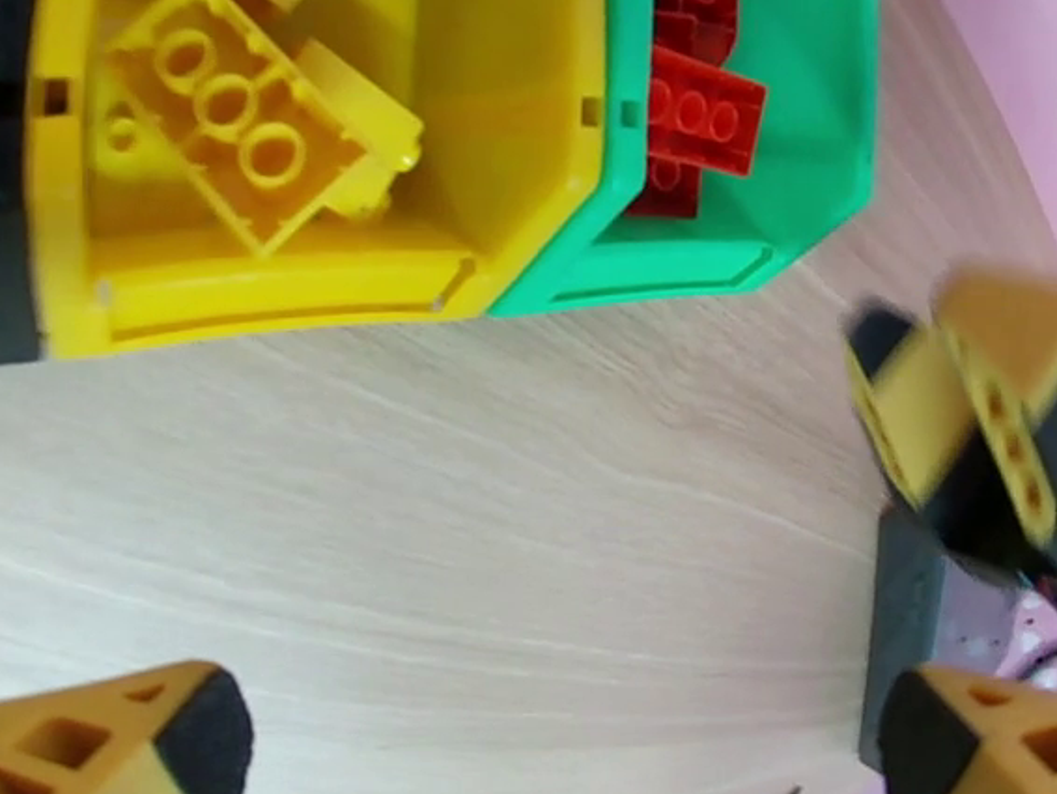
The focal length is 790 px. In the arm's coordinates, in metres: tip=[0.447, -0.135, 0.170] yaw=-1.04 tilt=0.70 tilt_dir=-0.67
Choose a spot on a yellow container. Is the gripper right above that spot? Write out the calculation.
Yellow container: pixel (471, 15)
Where the gripper would land: (222, 393)
Gap right in the image ≈ 0.063 m
Gap up in the image ≈ 0.102 m
Image right, in the arm's axes = (cos(yaw), sin(yaw)) = (cos(-1.04), sin(-1.04)) = (0.506, -0.862)
Image up, in the arm's axes = (-sin(yaw), cos(yaw)) = (0.862, 0.506)
Move = gap right · image right + gap up · image up = 0.063 · (0.506, -0.862) + 0.102 · (0.862, 0.506) = (0.120, -0.003) m
Goal = tip + move = (0.447, -0.135) + (0.120, -0.003) = (0.567, -0.138) m
Distance to move = √(0.120² + (-0.003)²) = 0.120 m
Lined up (within 0.02 m)? 0.120 ≥ 0.02, so no
